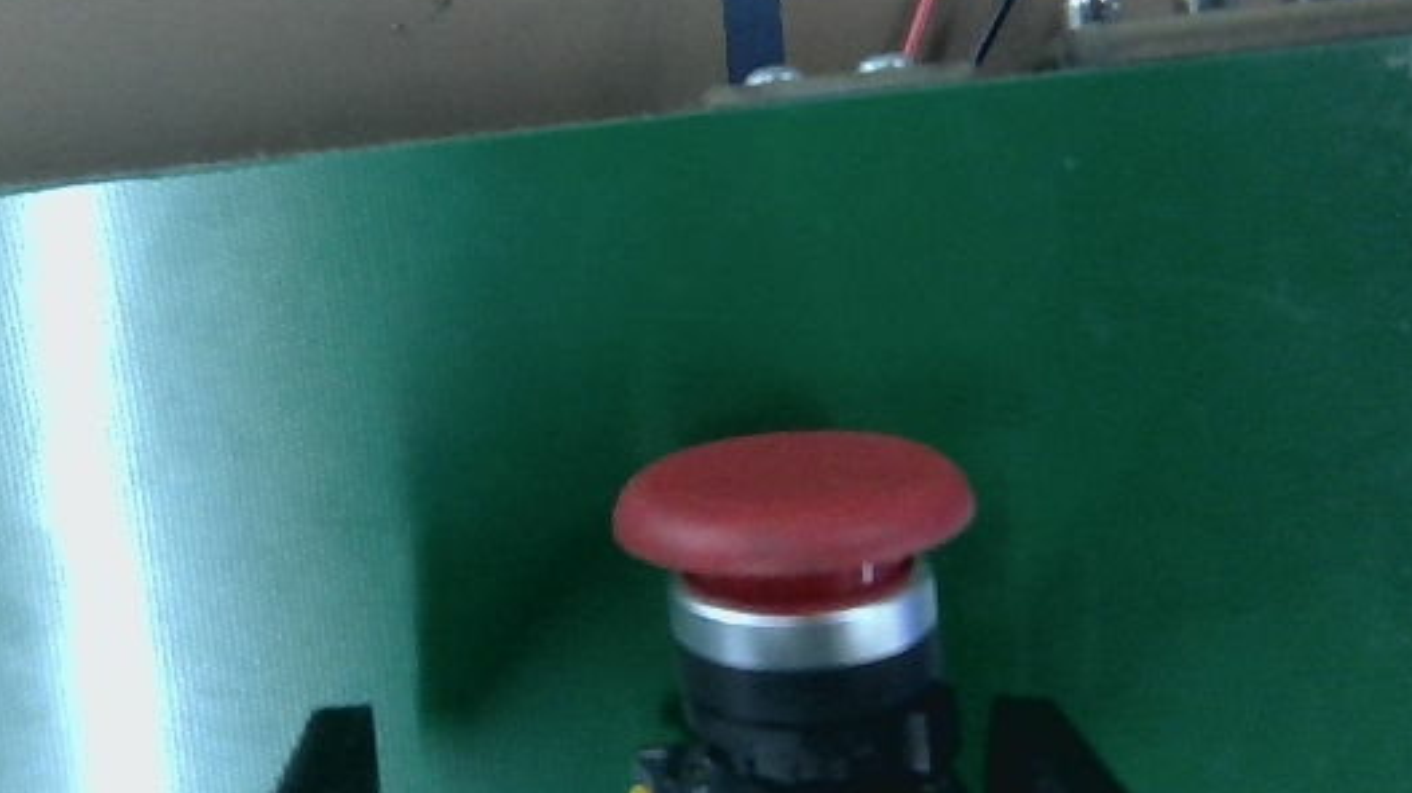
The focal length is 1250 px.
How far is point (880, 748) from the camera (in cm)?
14.0
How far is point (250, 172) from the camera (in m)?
0.161
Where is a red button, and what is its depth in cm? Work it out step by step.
Position in the image: (781, 518)
Endpoints: (614, 521), (968, 521)
Size in pixels = 968 - 614 = 354 px
Physical size ≈ 4.1 cm
Distance = focal length × physical size / size in pixels = 1250 × 4.1 / 354 = 14.5 cm
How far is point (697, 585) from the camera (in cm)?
14.7
